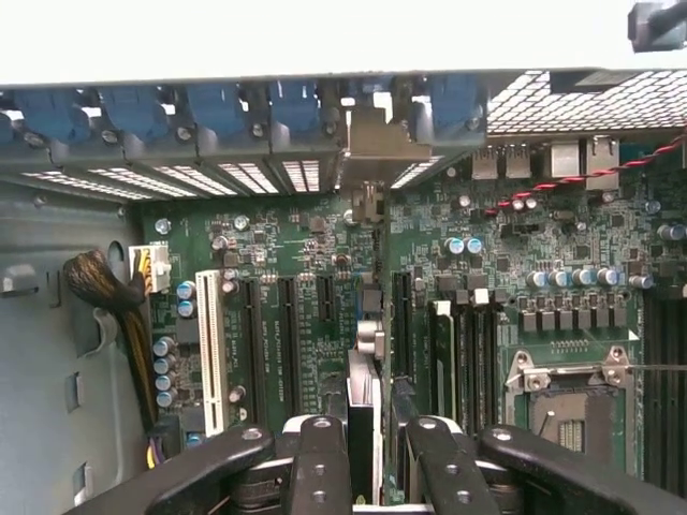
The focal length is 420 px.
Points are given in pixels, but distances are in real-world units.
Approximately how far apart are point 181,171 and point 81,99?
0.121ft

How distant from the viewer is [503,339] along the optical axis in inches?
9.28

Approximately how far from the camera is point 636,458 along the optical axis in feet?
0.796

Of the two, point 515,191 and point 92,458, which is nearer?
point 92,458

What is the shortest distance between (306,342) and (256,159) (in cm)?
12.8

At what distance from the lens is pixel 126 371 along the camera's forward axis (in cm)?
21.2

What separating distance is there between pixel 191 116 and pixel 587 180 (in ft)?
0.602

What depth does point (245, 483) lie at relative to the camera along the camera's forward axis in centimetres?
9.3

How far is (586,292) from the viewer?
9.31 inches

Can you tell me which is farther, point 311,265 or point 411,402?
point 311,265

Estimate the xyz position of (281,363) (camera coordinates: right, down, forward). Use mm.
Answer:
(-33, 54, 229)

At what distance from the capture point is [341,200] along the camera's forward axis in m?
0.228

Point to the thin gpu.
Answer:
[365,412]

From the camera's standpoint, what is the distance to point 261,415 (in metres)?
0.229

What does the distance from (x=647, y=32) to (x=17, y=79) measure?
117 millimetres

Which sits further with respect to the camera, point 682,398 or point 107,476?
point 682,398

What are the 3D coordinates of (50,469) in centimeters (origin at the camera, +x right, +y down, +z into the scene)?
(-10.7, 7.6, 15.3)

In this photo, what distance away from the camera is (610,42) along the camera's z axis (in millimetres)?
80
